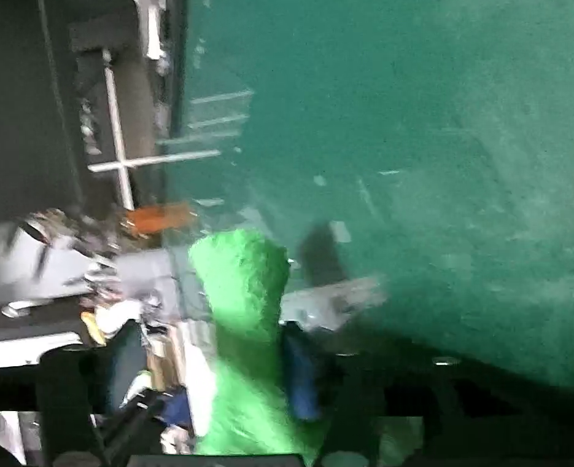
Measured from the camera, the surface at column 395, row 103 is 0.13 meters away.
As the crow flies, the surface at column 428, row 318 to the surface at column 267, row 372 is 0.05 meters.
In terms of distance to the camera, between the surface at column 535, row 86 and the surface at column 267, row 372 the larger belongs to the surface at column 267, row 372.
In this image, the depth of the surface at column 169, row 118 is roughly 0.48 meters.
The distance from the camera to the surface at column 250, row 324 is 0.14 meters.
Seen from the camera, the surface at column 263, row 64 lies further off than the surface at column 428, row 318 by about 0.09 meters.
